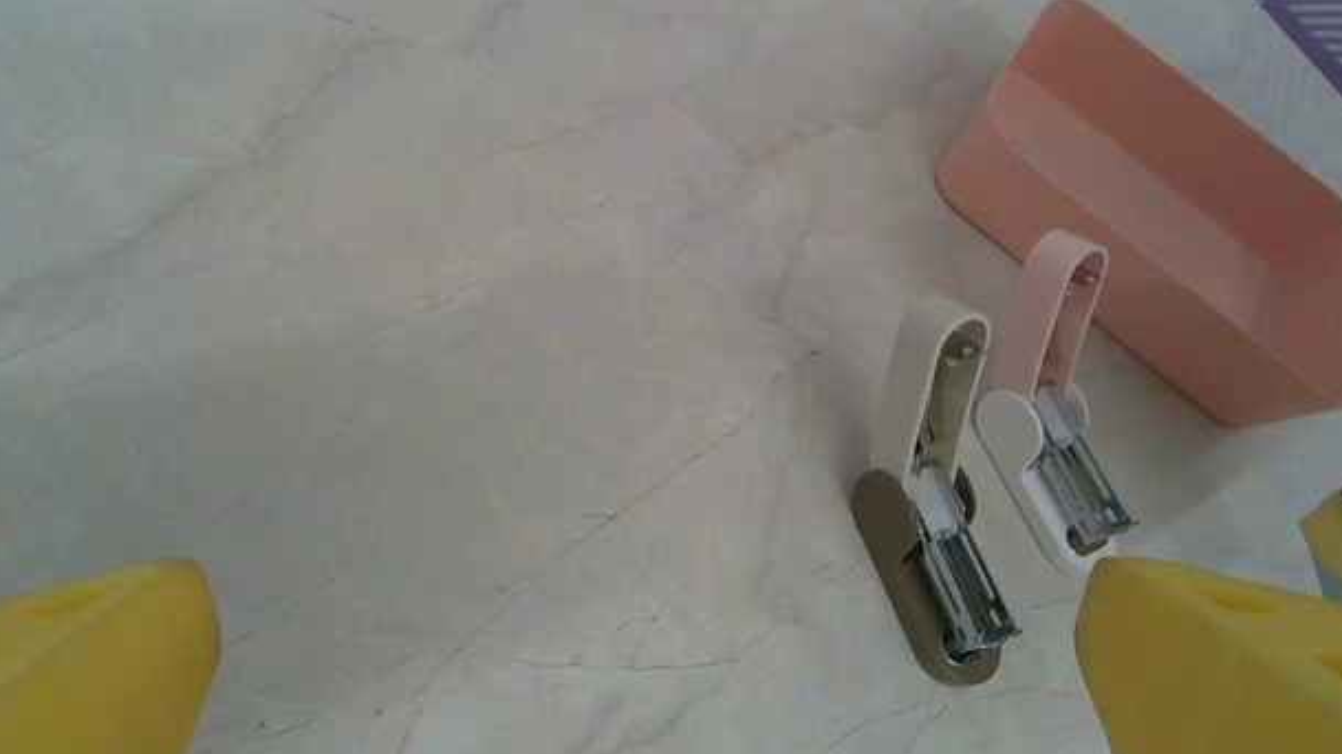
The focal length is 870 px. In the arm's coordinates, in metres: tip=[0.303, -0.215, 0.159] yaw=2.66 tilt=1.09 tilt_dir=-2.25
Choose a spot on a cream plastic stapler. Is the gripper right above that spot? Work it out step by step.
Cream plastic stapler: pixel (935, 499)
Going straight down, the gripper lands at: (436, 747)
Error right in the picture ≈ 0.137 m
Error up in the picture ≈ 0.067 m
Picture right, in the arm's axes = (cos(yaw), sin(yaw)) = (cos(2.66), sin(2.66)) = (-0.886, 0.463)
Picture up, in the arm's axes = (-sin(yaw), cos(yaw)) = (-0.463, -0.886)
Move = error right × picture right + error up × picture up = 0.137 × (-0.886, 0.463) + 0.067 × (-0.463, -0.886) = (-0.152, 0.004) m
Goal = tip + move = (0.303, -0.215) + (-0.152, 0.004) = (0.151, -0.211) m
Distance to move = √((-0.152)² + 0.004²) = 0.152 m
Lined up (within 0.02 m)? 0.152 ≥ 0.02, so no
